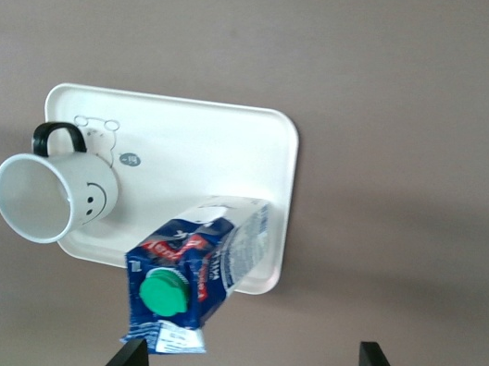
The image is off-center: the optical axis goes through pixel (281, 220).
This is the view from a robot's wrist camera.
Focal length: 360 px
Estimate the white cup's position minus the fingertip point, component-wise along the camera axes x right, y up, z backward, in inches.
(-11.0, 3.5, -10.9)
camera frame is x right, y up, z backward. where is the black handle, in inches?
(-9.9, 3.7, -14.7)
